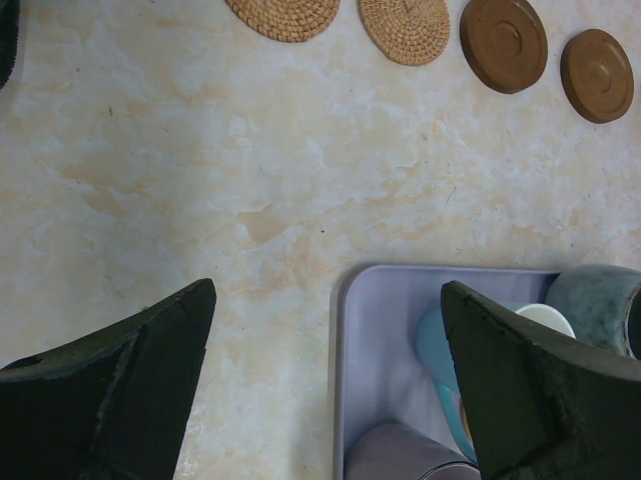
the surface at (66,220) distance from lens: 263 millimetres
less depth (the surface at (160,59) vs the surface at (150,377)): the surface at (150,377)
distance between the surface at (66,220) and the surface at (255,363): 168 millimetres
